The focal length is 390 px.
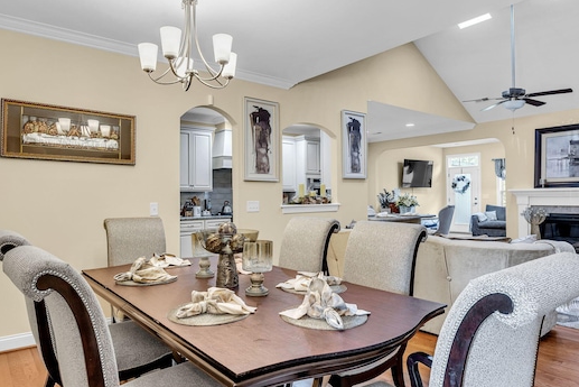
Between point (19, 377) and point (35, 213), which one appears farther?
point (35, 213)

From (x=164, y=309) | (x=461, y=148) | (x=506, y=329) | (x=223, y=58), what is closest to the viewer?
(x=506, y=329)

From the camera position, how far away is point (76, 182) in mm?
3136

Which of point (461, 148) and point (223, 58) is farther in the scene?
point (461, 148)

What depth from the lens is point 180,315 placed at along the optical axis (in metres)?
1.29

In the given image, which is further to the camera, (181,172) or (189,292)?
(181,172)

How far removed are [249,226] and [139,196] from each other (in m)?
1.21

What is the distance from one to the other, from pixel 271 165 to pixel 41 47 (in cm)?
232

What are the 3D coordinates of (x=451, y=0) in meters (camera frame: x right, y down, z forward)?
(1.11, -1.32, 2.79)

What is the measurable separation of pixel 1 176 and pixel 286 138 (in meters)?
5.37

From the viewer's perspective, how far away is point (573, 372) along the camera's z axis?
2535 millimetres

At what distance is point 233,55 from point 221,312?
1.68m

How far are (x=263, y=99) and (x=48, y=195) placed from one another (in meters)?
2.30

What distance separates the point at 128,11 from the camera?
281cm

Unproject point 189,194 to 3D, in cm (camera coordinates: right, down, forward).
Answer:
(-160, 2, 625)

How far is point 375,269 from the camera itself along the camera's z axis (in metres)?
2.00

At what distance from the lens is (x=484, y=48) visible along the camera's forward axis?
6.13 meters

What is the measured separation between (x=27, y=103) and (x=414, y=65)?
529 cm

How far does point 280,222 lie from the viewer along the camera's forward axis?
4447 mm

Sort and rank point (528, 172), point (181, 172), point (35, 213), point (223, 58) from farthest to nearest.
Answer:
point (528, 172)
point (181, 172)
point (35, 213)
point (223, 58)

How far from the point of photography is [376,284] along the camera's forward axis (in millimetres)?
1986

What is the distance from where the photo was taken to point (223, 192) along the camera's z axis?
260 inches

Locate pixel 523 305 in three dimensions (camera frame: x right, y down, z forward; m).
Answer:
(0.39, 0.19, 0.67)
